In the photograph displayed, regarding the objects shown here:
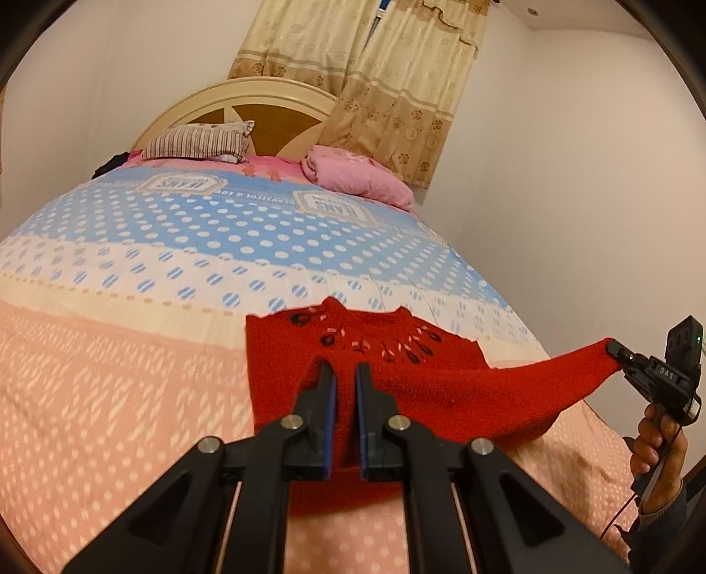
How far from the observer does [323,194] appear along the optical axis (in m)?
1.076

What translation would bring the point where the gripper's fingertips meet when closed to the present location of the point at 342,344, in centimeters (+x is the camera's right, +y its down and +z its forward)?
(-0.3, 2.6, 25.5)

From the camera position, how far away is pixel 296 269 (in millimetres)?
520

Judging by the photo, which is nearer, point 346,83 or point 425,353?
point 425,353

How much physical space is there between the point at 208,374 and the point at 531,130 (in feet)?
7.440

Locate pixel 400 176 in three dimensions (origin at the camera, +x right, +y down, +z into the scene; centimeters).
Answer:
(38.3, -86.0, 167.4)

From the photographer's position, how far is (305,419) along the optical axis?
7.7 centimetres

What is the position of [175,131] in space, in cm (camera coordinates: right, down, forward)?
(-91.4, -92.2, 102.8)

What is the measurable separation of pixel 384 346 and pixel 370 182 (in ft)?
3.448

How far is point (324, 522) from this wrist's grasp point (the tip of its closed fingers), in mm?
166

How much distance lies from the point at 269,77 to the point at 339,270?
4.837ft

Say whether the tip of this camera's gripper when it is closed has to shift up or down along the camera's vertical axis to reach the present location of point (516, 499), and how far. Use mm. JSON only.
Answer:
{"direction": "down", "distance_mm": 18}

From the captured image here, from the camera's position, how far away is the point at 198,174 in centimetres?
89.0

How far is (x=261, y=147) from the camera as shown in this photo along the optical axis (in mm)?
1422

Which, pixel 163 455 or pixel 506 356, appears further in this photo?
pixel 506 356

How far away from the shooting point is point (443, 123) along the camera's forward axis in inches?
59.08

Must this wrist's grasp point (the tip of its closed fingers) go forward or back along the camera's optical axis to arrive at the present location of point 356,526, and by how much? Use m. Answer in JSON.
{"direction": "forward", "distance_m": 0.050}

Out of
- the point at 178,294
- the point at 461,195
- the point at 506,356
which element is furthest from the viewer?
the point at 461,195

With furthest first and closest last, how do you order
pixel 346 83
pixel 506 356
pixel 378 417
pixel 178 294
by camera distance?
pixel 346 83 > pixel 506 356 > pixel 178 294 > pixel 378 417

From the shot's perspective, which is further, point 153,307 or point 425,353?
point 425,353

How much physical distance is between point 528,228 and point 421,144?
928 mm

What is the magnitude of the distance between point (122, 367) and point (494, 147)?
8.138 feet

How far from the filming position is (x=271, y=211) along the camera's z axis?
73.5 cm

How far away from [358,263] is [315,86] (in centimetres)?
141.6

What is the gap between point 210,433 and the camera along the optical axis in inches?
8.71

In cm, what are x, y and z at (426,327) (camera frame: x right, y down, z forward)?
(15.3, 4.8, 49.0)

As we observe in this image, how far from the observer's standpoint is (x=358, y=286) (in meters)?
0.532
